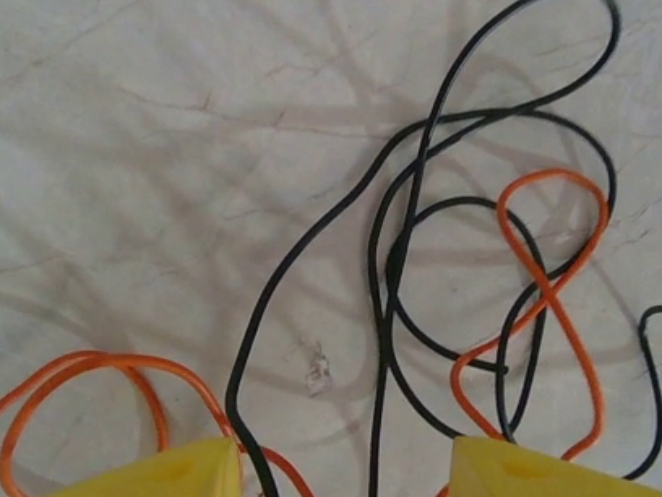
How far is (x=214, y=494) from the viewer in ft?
0.263

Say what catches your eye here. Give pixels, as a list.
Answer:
- orange cable (552,268)
- black cable (396,189)

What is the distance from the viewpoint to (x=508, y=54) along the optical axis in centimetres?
14.1

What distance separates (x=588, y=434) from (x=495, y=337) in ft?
0.124

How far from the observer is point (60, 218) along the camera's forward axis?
119 millimetres

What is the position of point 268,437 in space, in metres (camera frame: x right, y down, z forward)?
(-0.013, 0.040, 0.135)

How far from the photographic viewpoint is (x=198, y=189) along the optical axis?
12.6cm

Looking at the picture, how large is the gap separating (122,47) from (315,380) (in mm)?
77

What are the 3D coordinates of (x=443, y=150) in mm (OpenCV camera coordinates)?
(25, -22, 139)

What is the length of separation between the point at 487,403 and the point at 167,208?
0.085 m

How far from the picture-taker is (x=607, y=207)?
0.152m

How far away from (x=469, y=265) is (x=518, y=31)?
5.4cm

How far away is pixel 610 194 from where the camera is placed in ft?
0.500

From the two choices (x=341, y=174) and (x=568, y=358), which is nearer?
(x=341, y=174)

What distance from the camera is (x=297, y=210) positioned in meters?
0.132

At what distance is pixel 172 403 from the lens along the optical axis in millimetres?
128

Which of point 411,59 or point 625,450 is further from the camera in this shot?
point 625,450
